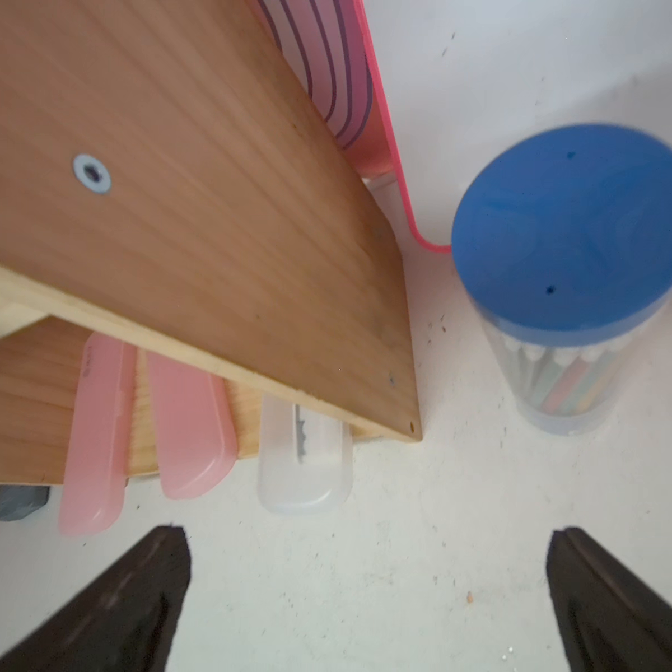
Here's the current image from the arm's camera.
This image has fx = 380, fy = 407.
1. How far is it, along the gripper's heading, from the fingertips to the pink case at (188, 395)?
Approx. 22.9 cm.
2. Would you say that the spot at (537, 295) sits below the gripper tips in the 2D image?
No.
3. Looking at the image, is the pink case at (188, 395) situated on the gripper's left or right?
Going by the photo, left.
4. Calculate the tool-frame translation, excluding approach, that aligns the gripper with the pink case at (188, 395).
You'd move 17.6 cm left and 11.7 cm down.
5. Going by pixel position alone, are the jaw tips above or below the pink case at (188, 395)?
The jaw tips appear below the pink case at (188, 395) in the picture.
